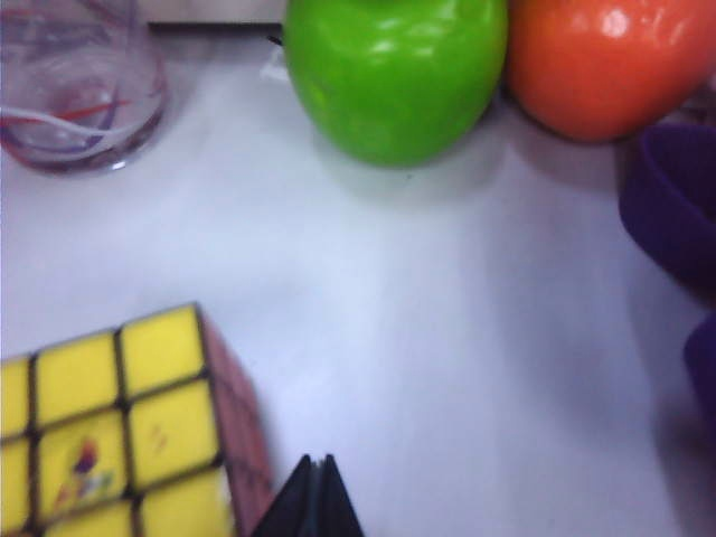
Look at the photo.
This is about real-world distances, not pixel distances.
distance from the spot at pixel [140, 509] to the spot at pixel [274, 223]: 12.2cm
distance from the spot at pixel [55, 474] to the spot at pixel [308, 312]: 9.5cm
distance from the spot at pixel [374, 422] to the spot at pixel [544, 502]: 5.7cm
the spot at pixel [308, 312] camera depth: 18.7cm
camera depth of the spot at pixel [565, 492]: 15.6cm
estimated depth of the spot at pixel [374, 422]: 16.7cm
